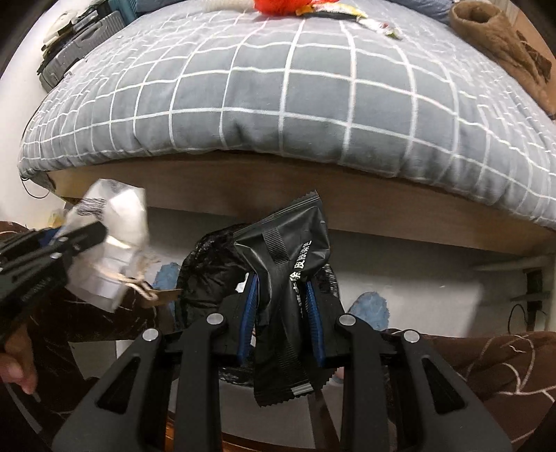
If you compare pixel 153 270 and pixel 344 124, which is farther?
pixel 153 270

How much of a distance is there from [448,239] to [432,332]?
38.9 centimetres

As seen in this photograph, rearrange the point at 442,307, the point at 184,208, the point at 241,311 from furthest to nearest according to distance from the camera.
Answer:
the point at 442,307 > the point at 184,208 > the point at 241,311

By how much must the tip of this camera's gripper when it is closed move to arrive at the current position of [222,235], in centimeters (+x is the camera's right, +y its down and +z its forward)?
(-10.5, -2.2, 22.9)

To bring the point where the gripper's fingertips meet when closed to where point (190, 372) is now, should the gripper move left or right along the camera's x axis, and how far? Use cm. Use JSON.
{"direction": "left", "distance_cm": 2.8}

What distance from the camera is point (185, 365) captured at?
4.9 cm

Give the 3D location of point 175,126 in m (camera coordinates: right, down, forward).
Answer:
(-0.089, -0.083, 0.147)

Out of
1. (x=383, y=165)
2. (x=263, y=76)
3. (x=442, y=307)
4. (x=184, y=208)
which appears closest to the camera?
(x=263, y=76)

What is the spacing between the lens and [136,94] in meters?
0.142

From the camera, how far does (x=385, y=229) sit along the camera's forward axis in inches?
12.59

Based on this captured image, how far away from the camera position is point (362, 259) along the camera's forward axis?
57.2 centimetres

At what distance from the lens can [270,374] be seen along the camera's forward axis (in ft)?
0.287

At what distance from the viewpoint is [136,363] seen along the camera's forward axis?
0.157 ft

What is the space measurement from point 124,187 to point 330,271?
297 mm

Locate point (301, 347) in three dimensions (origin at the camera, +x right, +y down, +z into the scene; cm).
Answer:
(0.9, 6.0, 9.5)

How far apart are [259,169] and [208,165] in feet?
0.195

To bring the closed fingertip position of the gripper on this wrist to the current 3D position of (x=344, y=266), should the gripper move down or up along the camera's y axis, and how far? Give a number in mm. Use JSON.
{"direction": "down", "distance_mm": 72}

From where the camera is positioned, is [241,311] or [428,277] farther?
[428,277]

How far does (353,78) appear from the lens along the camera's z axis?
4.82 inches

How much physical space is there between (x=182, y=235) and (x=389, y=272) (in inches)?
25.02

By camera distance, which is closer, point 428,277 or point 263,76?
point 263,76

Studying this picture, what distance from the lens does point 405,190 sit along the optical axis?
207 mm

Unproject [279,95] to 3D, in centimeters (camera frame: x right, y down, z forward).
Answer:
(-0.2, -9.3, 13.2)

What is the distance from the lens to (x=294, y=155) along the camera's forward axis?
0.165 meters

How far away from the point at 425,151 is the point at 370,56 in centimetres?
9.0

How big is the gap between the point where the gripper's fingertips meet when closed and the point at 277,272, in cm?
1.6

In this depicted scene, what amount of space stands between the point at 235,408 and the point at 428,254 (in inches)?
29.53
